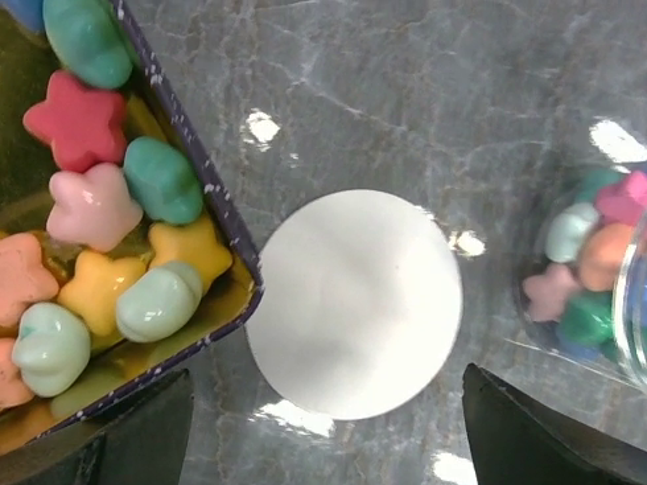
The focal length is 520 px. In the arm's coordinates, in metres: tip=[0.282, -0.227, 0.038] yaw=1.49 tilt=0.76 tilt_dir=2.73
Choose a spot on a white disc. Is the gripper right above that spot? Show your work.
White disc: at (353, 328)
Going straight down, the gripper lands at: (302, 357)
Offset right in the picture ≈ 0.018 m
Offset up in the picture ≈ 0.010 m
Picture right, in the arm's axes = (cos(yaw), sin(yaw)) = (cos(1.49), sin(1.49)) = (0.081, 0.997)
Picture up, in the arm's axes = (-sin(yaw), cos(yaw)) = (-0.997, 0.081)
Move = offset right · picture right + offset up · picture up = 0.018 · (0.081, 0.997) + 0.010 · (-0.997, 0.081) = (-0.009, 0.019) m
Goal = tip + move = (0.282, -0.227) + (-0.009, 0.019) = (0.273, -0.208) m
Distance to move = √((-0.009)² + 0.019²) = 0.021 m
Lined up (within 0.02 m)? 0.021 ≥ 0.02, so no
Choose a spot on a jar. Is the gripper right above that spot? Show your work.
Jar: at (631, 292)
Going straight down, the gripper lands at: (302, 357)
Offset right in the picture ≈ 0.098 m
Offset up in the picture ≈ 0.023 m
Picture right, in the arm's axes = (cos(yaw), sin(yaw)) = (cos(1.49), sin(1.49)) = (0.081, 0.997)
Picture up, in the arm's axes = (-sin(yaw), cos(yaw)) = (-0.997, 0.081)
Move = offset right · picture right + offset up · picture up = 0.098 · (0.081, 0.997) + 0.023 · (-0.997, 0.081) = (-0.015, 0.100) m
Goal = tip + move = (0.282, -0.227) + (-0.015, 0.100) = (0.267, -0.127) m
Distance to move = √((-0.015)² + 0.100²) = 0.101 m
Lined up (within 0.02 m)? 0.101 ≥ 0.02, so no
